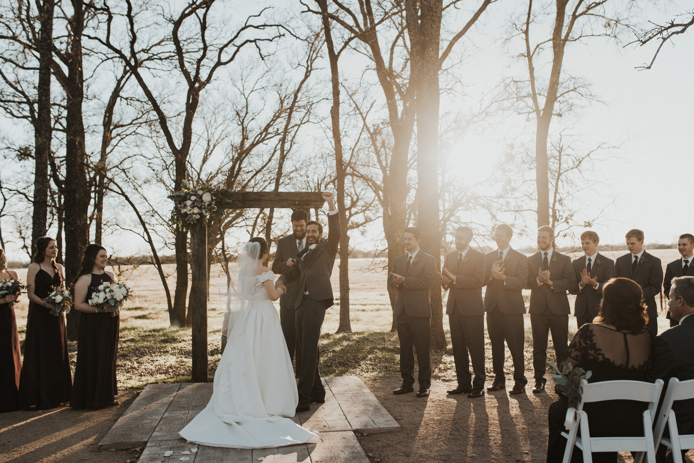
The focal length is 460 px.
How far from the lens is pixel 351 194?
679 inches

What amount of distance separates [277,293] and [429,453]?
2.11m

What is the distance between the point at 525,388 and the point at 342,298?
7758 millimetres

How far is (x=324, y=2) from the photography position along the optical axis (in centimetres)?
1177

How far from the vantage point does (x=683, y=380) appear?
3.14 m

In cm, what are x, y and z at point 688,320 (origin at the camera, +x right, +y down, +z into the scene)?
(241, 63, 325)

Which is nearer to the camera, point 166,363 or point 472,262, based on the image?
point 472,262

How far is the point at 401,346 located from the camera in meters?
6.16

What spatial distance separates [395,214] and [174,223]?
664cm

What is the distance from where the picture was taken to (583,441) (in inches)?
111

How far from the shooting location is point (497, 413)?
522 centimetres

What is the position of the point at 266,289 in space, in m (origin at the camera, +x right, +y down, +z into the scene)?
(-0.85, 0.61, 4.85)

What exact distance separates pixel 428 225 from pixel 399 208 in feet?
11.2

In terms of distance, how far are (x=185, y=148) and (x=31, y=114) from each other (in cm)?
388

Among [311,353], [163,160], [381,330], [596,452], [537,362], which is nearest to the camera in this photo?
[596,452]

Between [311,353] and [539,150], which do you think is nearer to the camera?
[311,353]

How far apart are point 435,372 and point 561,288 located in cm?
250

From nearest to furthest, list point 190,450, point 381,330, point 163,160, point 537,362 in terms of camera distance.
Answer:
point 190,450
point 537,362
point 381,330
point 163,160

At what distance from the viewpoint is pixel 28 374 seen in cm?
553

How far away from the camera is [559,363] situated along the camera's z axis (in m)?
3.48

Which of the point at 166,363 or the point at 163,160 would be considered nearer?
the point at 166,363

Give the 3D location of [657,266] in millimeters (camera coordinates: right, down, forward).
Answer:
(4336, 494, 6418)

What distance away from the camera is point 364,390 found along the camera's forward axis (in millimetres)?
5945
